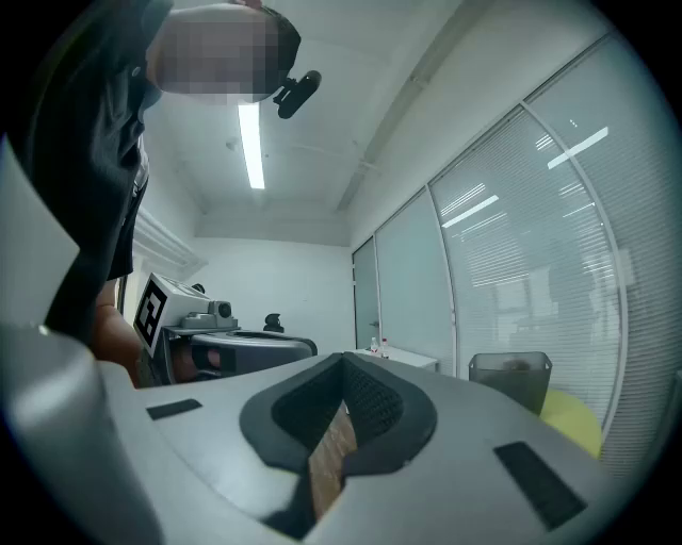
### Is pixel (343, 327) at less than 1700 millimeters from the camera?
nope

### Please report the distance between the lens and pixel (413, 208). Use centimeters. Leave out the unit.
158

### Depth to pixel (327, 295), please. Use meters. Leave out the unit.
2.96

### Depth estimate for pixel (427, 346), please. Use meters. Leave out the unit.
1.28

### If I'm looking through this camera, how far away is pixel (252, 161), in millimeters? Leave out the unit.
1455

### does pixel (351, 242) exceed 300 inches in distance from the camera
nope

